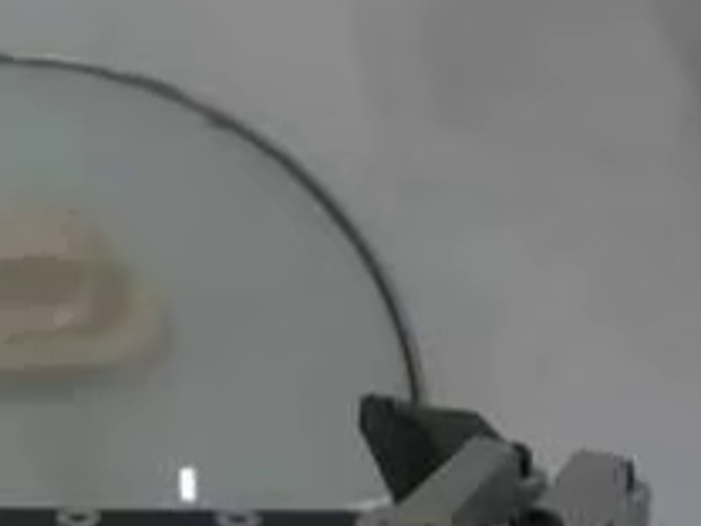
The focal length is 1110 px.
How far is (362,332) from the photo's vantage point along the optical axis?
355mm

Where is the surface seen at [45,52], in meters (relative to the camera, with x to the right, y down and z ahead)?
(-0.119, -0.082, 0.418)

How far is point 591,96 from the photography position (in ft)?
1.48

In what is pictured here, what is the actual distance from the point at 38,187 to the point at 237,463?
11.8 centimetres

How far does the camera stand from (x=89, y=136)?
0.39 meters

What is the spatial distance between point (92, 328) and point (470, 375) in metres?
0.12

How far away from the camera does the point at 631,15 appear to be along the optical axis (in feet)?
1.59

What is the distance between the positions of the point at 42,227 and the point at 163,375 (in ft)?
0.21

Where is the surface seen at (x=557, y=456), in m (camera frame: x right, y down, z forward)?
(0.056, 0.055, 0.350)

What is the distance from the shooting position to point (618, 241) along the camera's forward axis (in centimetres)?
40.6

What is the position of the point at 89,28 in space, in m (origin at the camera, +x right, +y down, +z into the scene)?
(-0.104, -0.093, 0.431)

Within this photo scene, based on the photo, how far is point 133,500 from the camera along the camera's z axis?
1.016 feet

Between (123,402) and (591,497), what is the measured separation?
7.05 inches

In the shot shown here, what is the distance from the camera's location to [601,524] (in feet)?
0.56

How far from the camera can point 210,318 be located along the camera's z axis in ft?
1.15

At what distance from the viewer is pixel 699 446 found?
361mm
